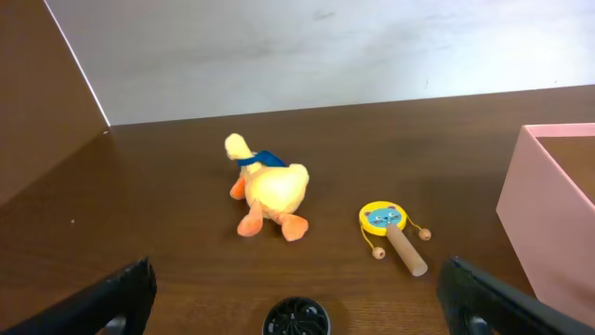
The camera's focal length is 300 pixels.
To make the duck bump the rattle drum by a sideways shove, should the shove go rightward or leftward, as the camera sees it? Rightward
For someone opposite the camera, to bring the duck closer to the rattle drum, should I say move it to your left or right? Left
